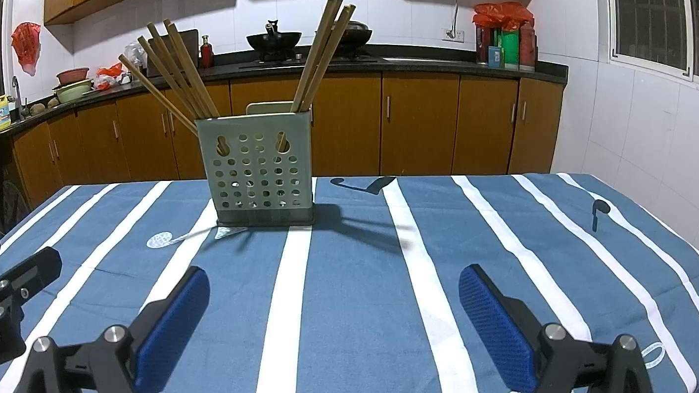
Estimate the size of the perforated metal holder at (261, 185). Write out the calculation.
Actual span ≈ 15.7 cm
Edge pixels: (252, 103), (256, 225)
Apparent span = √((256 - 252)² + (225 - 103)²) = 122 px
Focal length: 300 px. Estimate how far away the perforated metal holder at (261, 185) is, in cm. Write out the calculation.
Distance from the camera = focal length × actual span / apparent span = 300 × 15.7 / 122 = 38.6 cm
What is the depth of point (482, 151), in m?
1.586
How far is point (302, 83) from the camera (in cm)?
30.1
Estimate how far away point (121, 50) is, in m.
1.764
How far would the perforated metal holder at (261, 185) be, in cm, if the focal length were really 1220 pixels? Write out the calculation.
Distance from the camera = focal length × actual span / apparent span = 1220 × 15.7 / 122 = 157.0 cm
